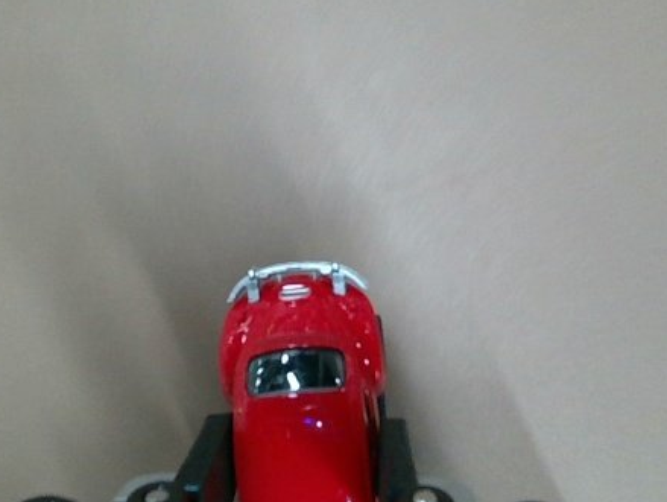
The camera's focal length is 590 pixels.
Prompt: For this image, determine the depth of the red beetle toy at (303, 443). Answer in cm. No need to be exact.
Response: I'd say 14 cm.

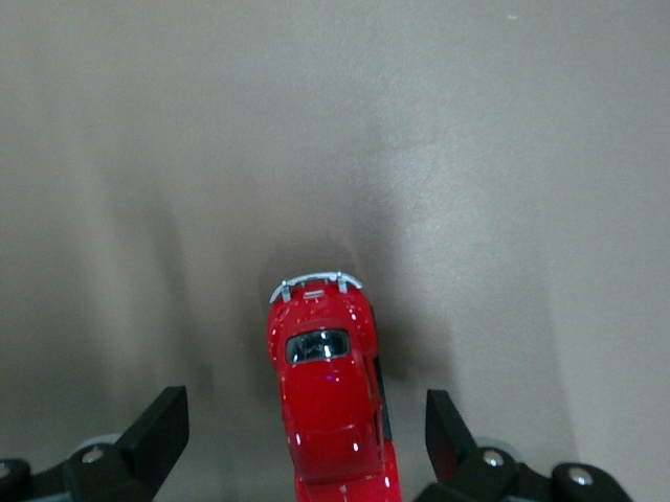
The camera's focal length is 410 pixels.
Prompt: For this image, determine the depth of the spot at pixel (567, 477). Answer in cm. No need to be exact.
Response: I'd say 10 cm.

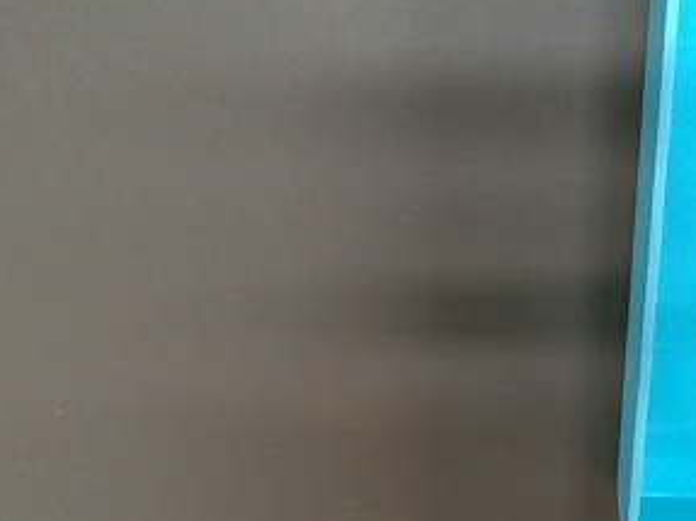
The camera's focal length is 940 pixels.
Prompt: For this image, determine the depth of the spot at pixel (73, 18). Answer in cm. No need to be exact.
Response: I'd say 45 cm.

